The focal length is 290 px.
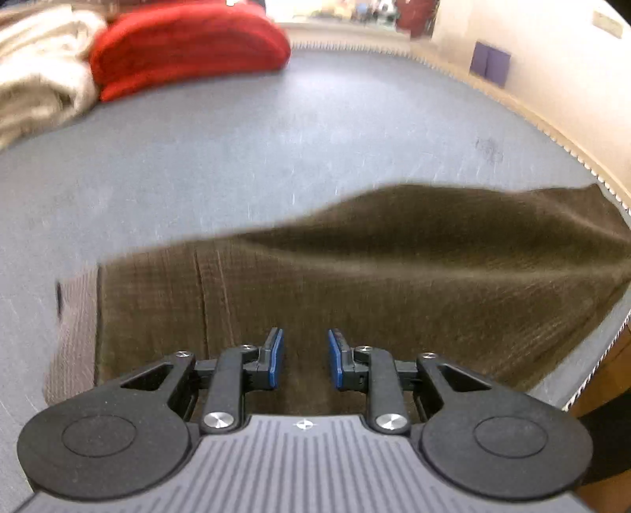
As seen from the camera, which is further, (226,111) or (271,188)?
(226,111)

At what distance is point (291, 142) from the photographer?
1.321 ft

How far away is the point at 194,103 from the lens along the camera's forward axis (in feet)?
1.74

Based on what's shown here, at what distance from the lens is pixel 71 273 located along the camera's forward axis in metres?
0.22

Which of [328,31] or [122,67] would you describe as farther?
[328,31]

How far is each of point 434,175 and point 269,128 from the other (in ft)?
0.87

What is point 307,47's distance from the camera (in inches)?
43.54

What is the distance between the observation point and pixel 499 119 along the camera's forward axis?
0.66 meters

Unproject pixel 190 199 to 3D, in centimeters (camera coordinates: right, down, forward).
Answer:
(-13.1, -7.2, 30.3)

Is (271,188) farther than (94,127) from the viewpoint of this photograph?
No

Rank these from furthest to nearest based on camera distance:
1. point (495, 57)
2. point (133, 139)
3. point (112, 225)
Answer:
point (495, 57), point (133, 139), point (112, 225)

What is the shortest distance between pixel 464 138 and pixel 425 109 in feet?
0.49

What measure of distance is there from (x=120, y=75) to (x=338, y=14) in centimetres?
116.8

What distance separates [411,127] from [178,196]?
427 millimetres

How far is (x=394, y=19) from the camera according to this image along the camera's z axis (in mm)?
1157

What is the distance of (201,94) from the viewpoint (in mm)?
581

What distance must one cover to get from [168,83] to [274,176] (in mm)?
616

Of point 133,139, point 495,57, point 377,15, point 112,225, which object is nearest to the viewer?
point 112,225

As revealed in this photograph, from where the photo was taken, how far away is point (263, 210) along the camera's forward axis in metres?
0.29

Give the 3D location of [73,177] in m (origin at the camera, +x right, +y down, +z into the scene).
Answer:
(-0.372, -0.137, 0.339)

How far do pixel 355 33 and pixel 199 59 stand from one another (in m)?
0.91

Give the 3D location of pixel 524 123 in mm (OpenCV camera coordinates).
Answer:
(715, -467, 699)

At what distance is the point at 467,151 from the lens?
447 millimetres
